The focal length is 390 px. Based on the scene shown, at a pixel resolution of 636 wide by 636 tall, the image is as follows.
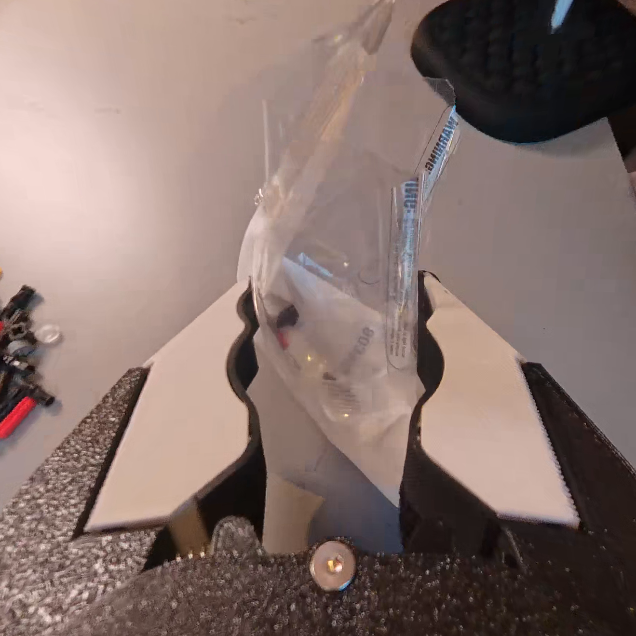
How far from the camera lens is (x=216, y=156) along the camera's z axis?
0.728 ft

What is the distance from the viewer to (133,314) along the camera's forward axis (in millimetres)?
182

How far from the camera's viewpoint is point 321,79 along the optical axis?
0.829 feet

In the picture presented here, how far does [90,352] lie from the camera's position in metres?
0.174

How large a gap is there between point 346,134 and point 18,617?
242 millimetres

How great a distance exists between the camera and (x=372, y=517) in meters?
0.151

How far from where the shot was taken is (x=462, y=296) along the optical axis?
0.634ft

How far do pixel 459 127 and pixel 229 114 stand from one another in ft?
0.462

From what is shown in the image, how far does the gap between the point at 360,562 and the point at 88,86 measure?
0.286m

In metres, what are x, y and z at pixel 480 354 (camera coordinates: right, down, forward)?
(0.041, 0.009, 0.094)

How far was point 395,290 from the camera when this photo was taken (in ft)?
0.424

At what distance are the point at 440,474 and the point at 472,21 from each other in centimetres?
30.5

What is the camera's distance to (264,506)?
14.8cm

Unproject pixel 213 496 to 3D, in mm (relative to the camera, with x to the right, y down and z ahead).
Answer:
(-17, 30, 66)

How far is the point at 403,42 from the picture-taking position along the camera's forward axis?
0.896 ft

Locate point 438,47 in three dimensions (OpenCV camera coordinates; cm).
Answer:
(7.9, -17.4, 24.7)
